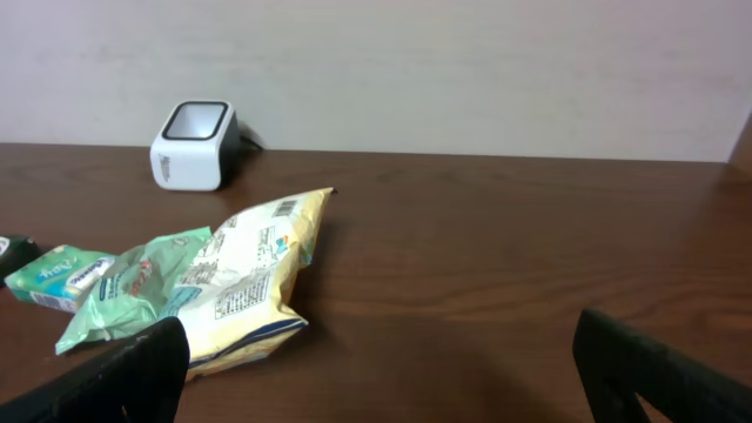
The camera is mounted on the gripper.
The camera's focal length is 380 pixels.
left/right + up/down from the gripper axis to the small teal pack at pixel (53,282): It's 260 millimeters to the left and 110 millimeters down in the gripper's frame.
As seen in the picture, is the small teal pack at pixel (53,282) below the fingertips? No.
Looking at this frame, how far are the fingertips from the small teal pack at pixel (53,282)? It measures 335 millimeters.
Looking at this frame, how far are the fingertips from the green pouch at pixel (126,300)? It measures 258 millimeters.
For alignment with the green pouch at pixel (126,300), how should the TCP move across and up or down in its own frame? The sideways and vertical offset from the gripper's axis to the green pouch at pixel (126,300) is 181 millimeters to the left and 104 millimeters down.
